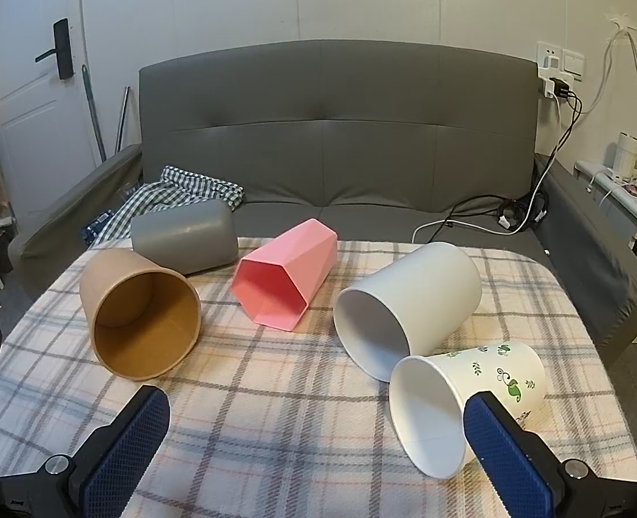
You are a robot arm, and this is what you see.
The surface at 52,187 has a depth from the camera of 50.2 inches.
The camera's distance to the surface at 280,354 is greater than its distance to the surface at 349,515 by 4.2 inches.
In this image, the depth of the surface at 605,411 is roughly 7.3 inches.
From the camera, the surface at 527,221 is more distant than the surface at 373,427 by 24.2 inches.
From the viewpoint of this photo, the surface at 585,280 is 22.5 inches away.
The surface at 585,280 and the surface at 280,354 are 25.7 inches apart.
